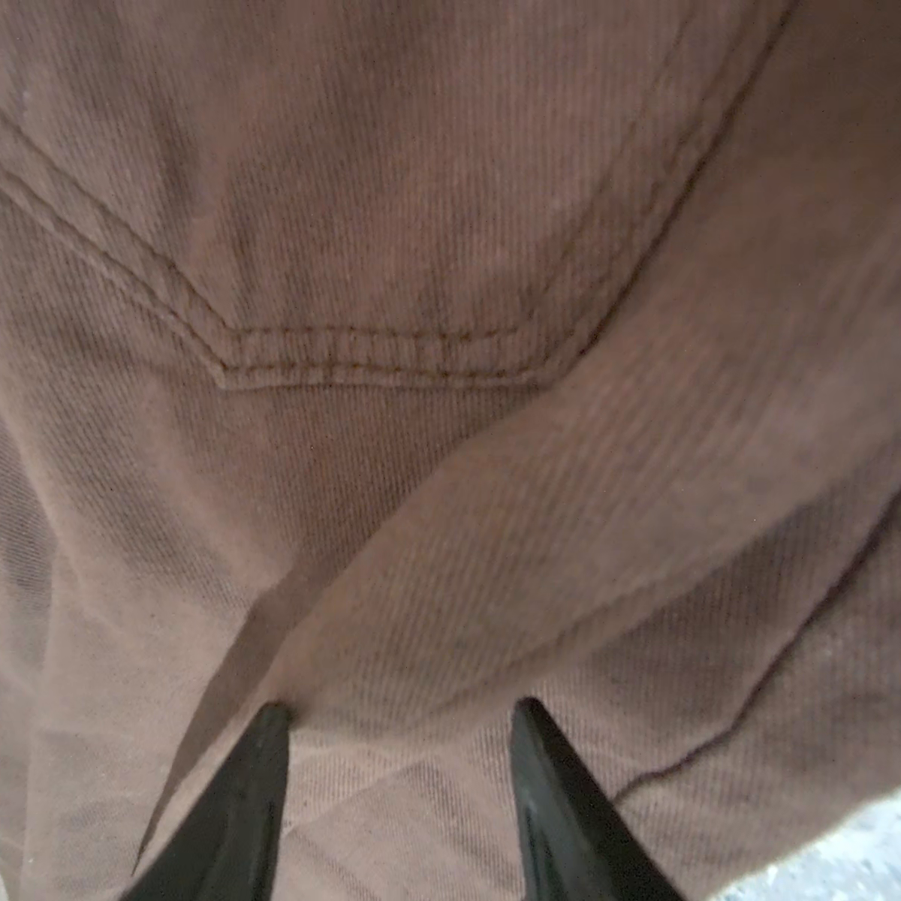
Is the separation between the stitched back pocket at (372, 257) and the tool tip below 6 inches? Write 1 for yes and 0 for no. 1
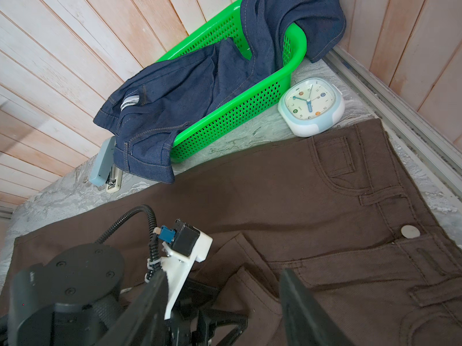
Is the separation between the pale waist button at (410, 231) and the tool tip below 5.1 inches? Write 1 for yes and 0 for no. 0
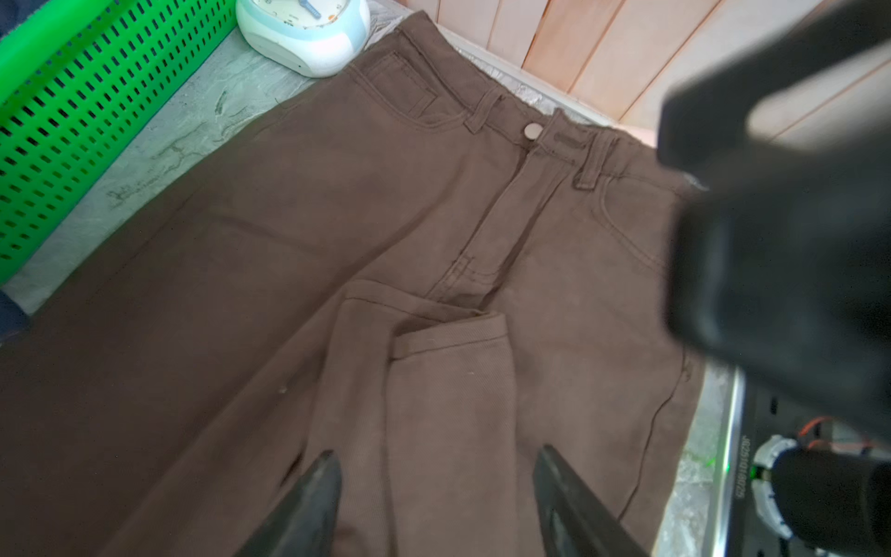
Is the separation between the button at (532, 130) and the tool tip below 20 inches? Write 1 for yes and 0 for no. 1
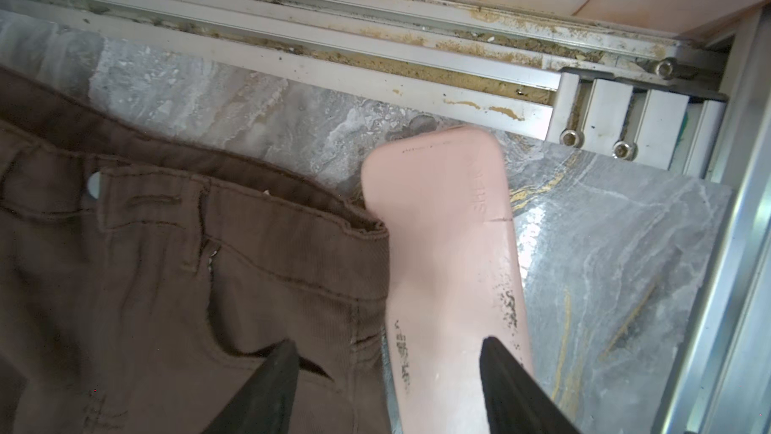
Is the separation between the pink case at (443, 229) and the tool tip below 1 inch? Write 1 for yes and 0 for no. 0
